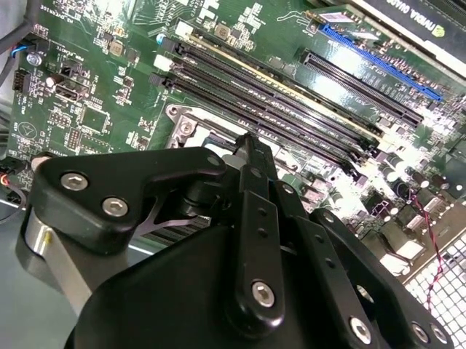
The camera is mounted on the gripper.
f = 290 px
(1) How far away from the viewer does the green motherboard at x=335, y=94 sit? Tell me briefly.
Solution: The camera is 187mm from the green motherboard at x=335, y=94.
